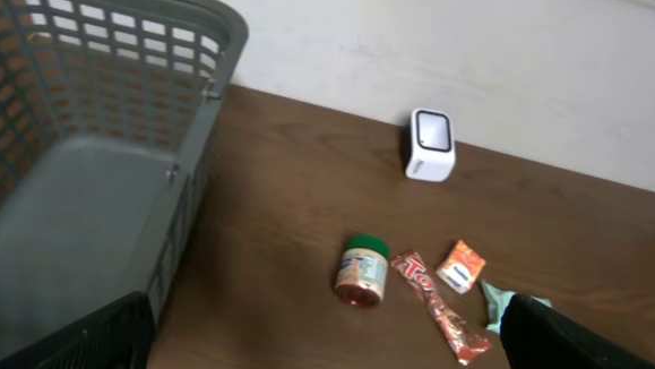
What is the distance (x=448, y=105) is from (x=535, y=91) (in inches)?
6.54

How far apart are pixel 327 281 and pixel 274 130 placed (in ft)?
1.044

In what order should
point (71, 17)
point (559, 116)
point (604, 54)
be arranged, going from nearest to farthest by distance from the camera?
point (71, 17)
point (604, 54)
point (559, 116)

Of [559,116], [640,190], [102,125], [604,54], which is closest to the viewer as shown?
[102,125]

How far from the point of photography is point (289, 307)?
1.647 feet

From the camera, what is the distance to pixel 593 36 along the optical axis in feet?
2.097

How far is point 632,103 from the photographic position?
2.377 feet

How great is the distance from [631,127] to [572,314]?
436 millimetres

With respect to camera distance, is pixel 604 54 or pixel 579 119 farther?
pixel 579 119

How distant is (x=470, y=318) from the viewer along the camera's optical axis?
21.93 inches

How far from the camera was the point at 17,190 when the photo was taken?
0.472 meters

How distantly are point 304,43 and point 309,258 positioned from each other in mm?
402

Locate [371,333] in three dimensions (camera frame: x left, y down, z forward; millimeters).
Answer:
(-61, 205, 507)

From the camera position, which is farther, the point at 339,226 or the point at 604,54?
the point at 604,54

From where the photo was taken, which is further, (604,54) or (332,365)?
(604,54)

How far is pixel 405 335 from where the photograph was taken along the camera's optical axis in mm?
517

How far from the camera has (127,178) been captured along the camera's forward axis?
0.534m

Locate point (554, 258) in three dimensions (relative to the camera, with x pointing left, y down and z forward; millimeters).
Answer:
(-420, 137, 677)

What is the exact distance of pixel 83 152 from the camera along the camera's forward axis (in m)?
0.543

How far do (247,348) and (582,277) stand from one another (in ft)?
1.965

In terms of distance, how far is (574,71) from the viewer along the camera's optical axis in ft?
2.257

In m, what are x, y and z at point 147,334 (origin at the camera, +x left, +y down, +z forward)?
(0.049, 0.040, 0.098)

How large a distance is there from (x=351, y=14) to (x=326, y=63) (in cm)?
10.8
